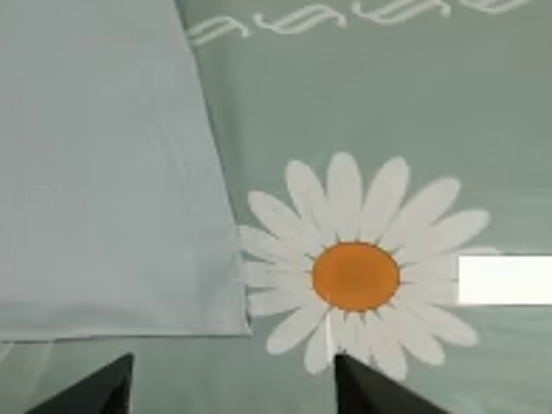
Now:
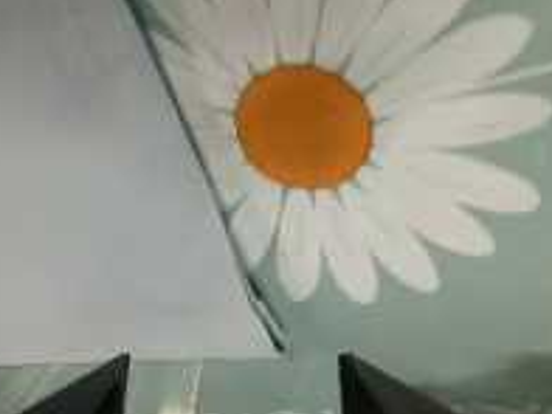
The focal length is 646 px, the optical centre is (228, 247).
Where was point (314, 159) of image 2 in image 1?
[356, 295]
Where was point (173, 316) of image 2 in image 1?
[214, 369]
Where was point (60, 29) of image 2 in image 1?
[215, 183]
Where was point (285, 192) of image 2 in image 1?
[330, 309]
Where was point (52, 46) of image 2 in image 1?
[204, 190]
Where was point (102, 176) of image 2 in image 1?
[203, 272]
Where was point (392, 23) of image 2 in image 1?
[427, 238]
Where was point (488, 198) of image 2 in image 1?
[449, 336]
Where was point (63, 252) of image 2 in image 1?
[144, 312]
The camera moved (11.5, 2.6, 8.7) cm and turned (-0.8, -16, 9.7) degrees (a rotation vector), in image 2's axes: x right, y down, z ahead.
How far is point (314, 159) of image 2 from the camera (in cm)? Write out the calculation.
In image 1: (356, 295)
Lens distortion: small
Corrected for the turn = (356, 295) rotated by (0.8, 16, -9.7) degrees = (565, 250)
Shift in x = 565 - 314 = 251 px
Pixels from centre = 565 - 228 = 337 px
Depth = (focal length * move right - pixels from centre * move ahead) / shift = (646 * 11.5 - 337 * 8.7) / 251 = (7429 - 2931.9) / 251 = 4497.1 / 251 = 17.9 cm
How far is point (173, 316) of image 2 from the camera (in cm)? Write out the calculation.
In image 1: (214, 369)
Lens distortion: small
Corrected for the turn = (214, 369) rotated by (0.8, 16, -9.7) degrees = (418, 349)
Shift in x = 418 - 173 = 245 px
Pixels from centre = 418 - 228 = 190 px
Depth = (focal length * move right - pixels from centre * move ahead) / shift = (646 * 11.5 - 190 * 8.7) / 245 = (7429 - 1653) / 245 = 5776 / 245 = 23.6 cm
